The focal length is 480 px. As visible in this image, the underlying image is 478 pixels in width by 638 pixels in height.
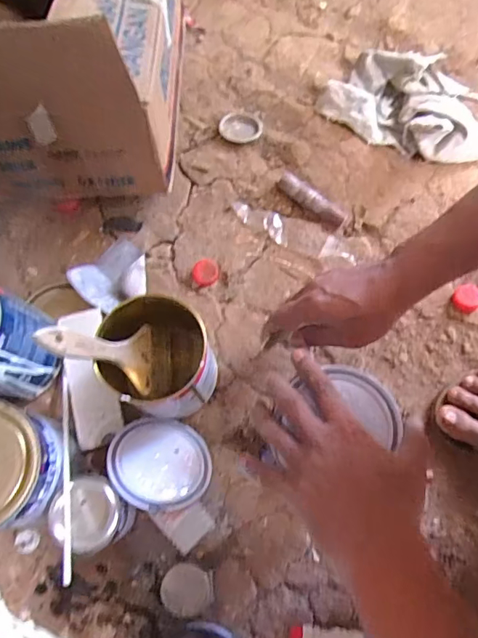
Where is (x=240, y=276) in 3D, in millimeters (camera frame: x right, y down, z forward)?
(1, -53, 601)

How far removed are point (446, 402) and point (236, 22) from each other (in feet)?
2.120

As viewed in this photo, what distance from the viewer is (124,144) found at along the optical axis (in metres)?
0.530

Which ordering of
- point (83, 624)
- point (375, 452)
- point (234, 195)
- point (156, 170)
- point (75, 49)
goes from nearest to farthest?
point (375, 452) → point (75, 49) → point (83, 624) → point (156, 170) → point (234, 195)

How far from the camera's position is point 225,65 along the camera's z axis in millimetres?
728

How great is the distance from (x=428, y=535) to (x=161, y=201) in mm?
493

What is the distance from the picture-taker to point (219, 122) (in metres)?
0.674

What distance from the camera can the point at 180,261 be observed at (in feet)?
1.987

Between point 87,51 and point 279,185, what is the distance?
0.286 metres

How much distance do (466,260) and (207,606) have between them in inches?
15.76

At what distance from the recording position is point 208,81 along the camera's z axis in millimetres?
708

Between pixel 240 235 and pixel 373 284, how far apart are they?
0.237 metres

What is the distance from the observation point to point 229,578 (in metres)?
0.481

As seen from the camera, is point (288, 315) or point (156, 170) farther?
point (156, 170)

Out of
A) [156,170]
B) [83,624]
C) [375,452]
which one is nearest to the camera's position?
[375,452]

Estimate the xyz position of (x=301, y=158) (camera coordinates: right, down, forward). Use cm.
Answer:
(8.5, -21.8, 65.8)

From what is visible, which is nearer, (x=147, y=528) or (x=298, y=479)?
(x=298, y=479)

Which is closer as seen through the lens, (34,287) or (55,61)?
(55,61)

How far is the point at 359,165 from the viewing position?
2.122 ft

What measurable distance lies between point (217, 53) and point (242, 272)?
1.231ft

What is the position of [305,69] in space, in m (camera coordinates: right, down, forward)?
(0.098, -0.368, 0.714)

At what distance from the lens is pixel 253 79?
717mm

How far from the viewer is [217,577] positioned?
48.1 centimetres
